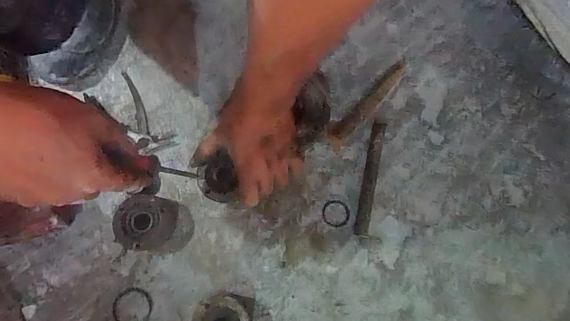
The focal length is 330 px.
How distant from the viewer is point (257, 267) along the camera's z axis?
0.420 meters

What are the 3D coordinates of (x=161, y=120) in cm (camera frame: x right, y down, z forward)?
(-17.1, -5.5, 46.0)

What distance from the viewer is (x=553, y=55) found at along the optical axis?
1.344 feet

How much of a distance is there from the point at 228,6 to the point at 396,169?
33.7cm

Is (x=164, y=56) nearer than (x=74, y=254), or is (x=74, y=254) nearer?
(x=74, y=254)

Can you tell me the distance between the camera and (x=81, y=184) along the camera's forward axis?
24.3cm

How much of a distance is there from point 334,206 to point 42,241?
1.229ft

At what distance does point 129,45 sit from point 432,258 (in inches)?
19.83

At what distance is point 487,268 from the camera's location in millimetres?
407

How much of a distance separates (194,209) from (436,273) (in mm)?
315

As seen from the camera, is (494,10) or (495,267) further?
(494,10)

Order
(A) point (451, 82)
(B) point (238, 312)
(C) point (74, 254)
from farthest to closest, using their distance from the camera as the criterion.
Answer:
(A) point (451, 82)
(C) point (74, 254)
(B) point (238, 312)

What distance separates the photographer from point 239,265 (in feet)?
1.381

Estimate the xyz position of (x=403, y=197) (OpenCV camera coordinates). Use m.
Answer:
(0.155, 0.049, 0.436)

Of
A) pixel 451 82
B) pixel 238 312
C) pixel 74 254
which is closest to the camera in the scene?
pixel 238 312

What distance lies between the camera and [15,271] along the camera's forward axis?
1.351ft

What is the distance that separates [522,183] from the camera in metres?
0.428

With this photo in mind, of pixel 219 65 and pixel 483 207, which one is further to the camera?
pixel 219 65

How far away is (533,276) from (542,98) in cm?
22.5

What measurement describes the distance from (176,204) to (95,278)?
0.131 m

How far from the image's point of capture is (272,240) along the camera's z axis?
0.428 metres

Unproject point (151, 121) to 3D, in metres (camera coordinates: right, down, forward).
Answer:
(-0.183, -0.054, 0.458)

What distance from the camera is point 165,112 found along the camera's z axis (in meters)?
0.463
